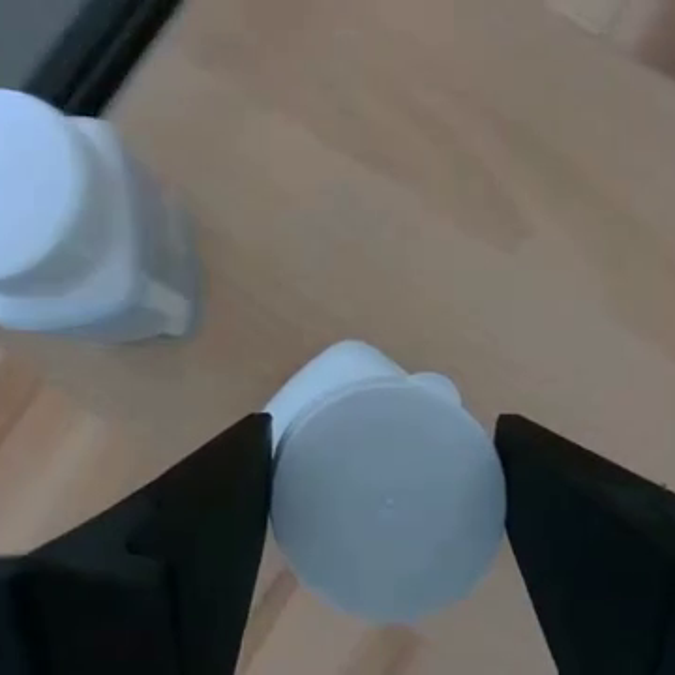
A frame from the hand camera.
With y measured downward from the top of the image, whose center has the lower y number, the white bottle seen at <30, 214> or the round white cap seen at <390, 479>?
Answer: the white bottle
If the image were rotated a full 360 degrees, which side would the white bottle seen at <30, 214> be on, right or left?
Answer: left
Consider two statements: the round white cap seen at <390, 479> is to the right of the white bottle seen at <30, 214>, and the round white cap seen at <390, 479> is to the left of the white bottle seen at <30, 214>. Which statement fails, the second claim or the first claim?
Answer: the second claim
